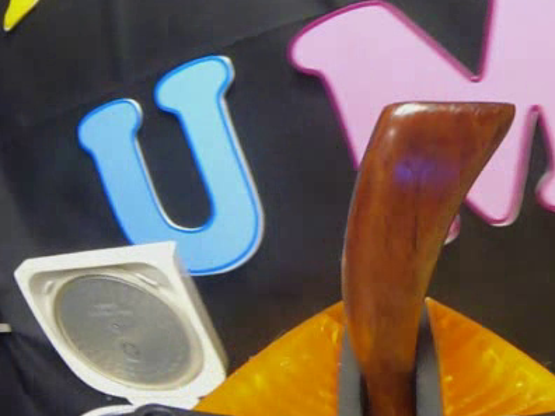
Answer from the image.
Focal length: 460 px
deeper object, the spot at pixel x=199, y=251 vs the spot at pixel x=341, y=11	The spot at pixel x=199, y=251.
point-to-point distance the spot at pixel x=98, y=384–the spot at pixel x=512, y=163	60.9 cm.
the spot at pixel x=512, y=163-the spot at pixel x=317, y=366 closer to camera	The spot at pixel x=317, y=366.
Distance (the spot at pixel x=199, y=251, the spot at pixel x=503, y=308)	40.9 cm.
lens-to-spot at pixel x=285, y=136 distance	52.1 cm.
